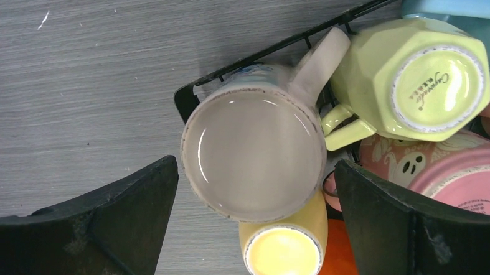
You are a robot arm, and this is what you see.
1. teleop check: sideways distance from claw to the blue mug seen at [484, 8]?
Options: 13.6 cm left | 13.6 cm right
13.6 cm right
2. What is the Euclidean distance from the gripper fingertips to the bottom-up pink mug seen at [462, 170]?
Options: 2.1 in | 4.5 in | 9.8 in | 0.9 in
4.5 in
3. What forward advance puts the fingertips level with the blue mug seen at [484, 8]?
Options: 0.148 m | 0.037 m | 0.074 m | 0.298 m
0.074 m
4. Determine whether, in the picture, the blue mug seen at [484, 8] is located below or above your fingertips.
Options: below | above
above
